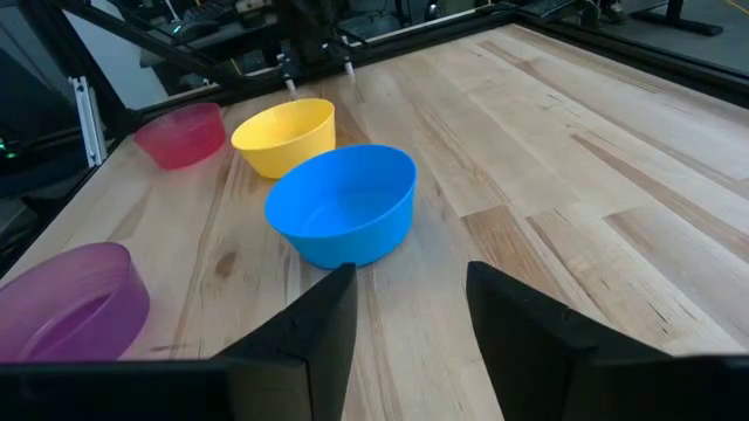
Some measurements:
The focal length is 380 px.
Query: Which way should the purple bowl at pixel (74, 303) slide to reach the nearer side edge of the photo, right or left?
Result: Left
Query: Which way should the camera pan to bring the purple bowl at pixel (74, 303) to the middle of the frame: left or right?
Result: Left
